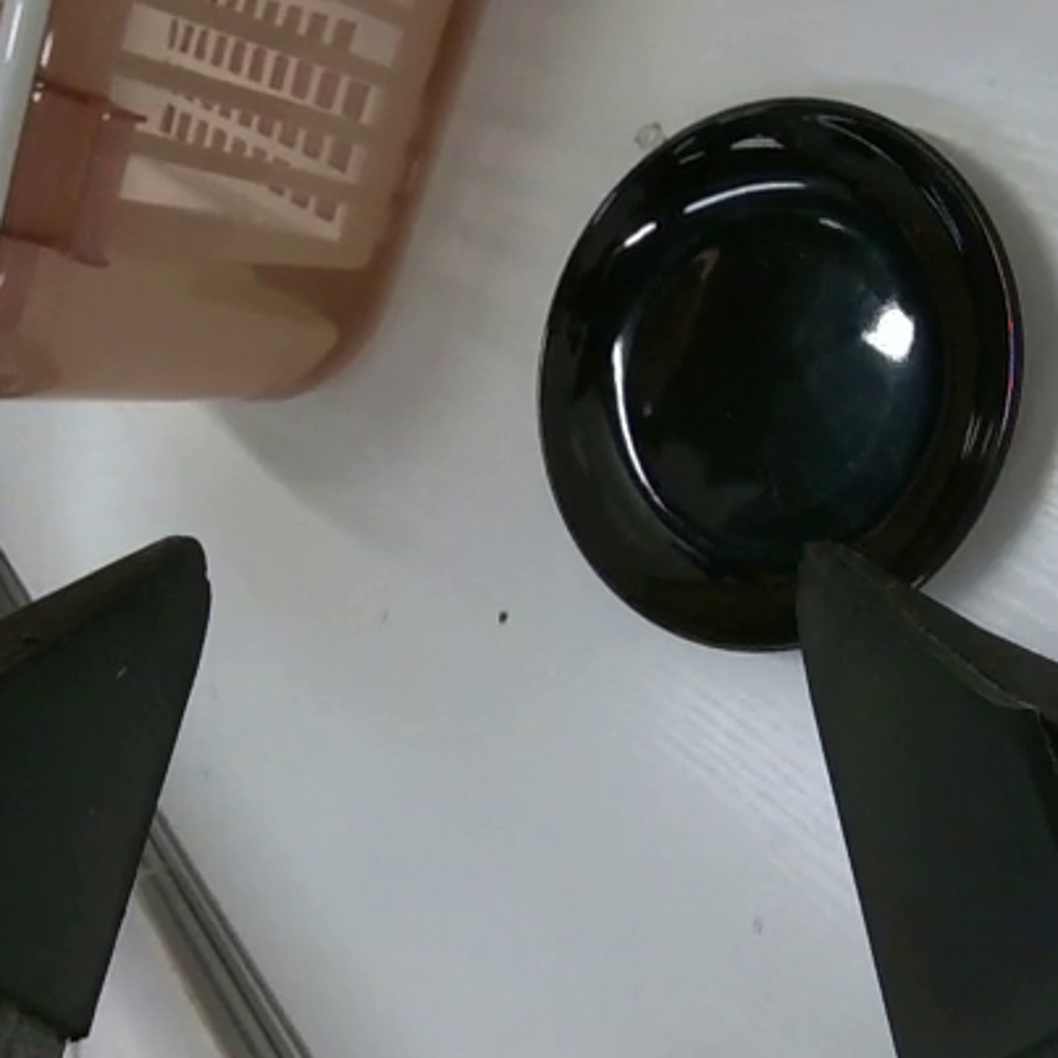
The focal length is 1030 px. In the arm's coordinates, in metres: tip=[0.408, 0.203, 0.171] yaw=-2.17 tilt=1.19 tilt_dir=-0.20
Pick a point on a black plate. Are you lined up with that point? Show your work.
Black plate: at (778, 360)
Where the gripper would land if lowered vertically: (941, 577)
Gap right in the image ~ -0.038 m
Gap up in the image ~ 0.060 m
Image right, in the arm's axes = (cos(yaw), sin(yaw)) = (cos(-2.17), sin(-2.17)) = (-0.564, -0.826)
Image up, in the arm's axes = (-sin(yaw), cos(yaw)) = (0.826, -0.564)
Move = gap right * image right + gap up * image up = -0.038 * (-0.564, -0.826) + 0.060 * (0.826, -0.564) = (0.071, -0.002) m
Target = tip + move = (0.408, 0.203) + (0.071, -0.002) = (0.479, 0.201) m
Length of the move = sqrt(0.071**2 + (-0.002)**2) = 0.071 m
Lined up (within 0.02 m)? 0.071 >= 0.02, so no
